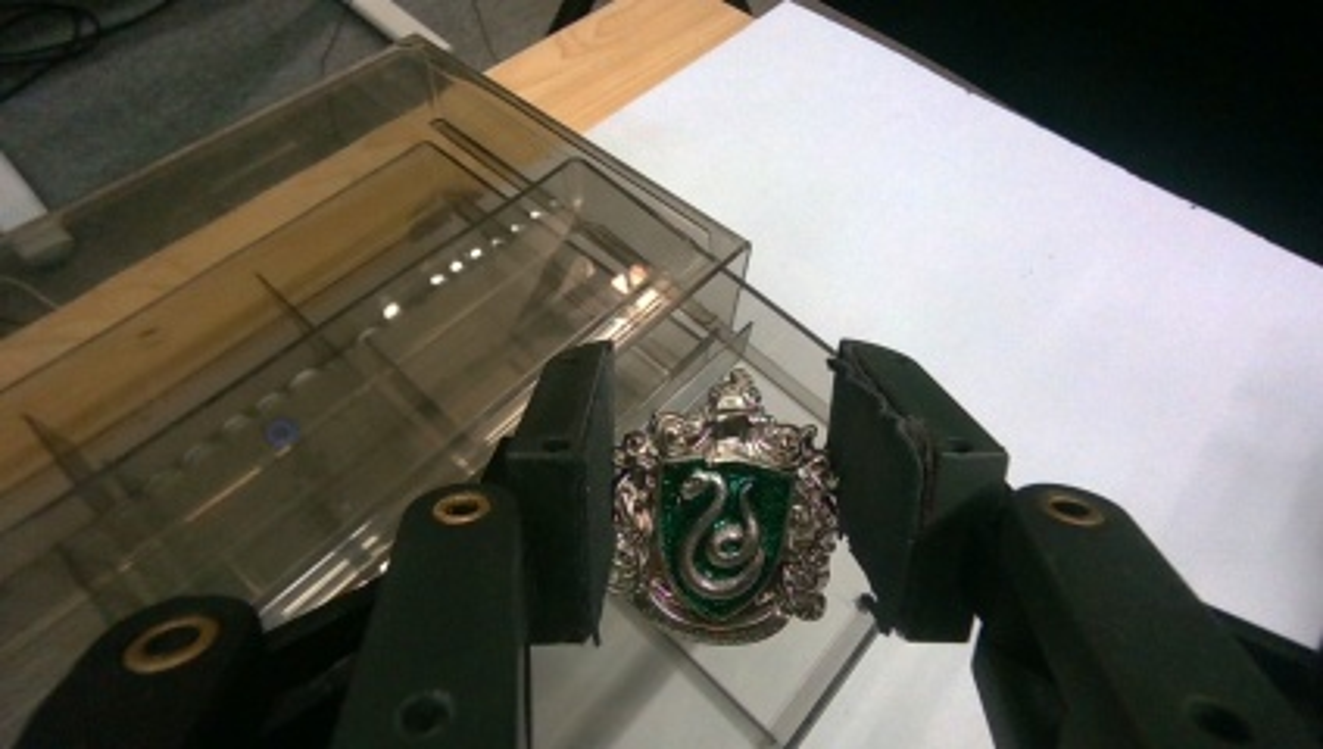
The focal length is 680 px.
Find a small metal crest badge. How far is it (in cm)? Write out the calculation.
Location: (722, 475)
Edge pixels: (617, 500), (835, 510)
Span in the image = √((835 − 617)² + (510 − 500)²) = 218 px
Actual span ≈ 2.8 cm
Depth = focal length × actual span / span in the image = 680 × 2.8 / 218 = 8.7 cm
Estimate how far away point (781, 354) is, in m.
0.18
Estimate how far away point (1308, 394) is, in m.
0.28
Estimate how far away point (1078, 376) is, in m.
0.28
